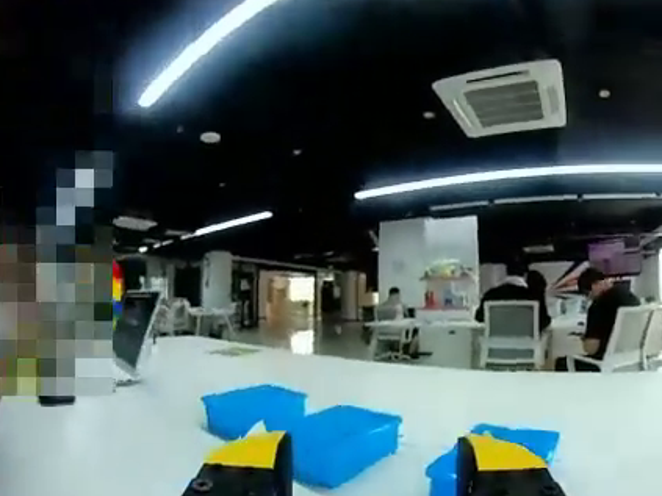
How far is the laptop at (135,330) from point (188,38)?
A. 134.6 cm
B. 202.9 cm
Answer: B
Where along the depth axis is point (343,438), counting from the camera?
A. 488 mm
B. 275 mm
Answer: A
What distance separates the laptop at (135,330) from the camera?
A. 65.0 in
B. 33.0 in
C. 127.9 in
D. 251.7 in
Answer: B
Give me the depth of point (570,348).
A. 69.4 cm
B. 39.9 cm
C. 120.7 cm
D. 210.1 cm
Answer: D
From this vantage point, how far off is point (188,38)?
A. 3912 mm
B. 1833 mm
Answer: B
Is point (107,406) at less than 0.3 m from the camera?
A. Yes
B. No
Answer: B
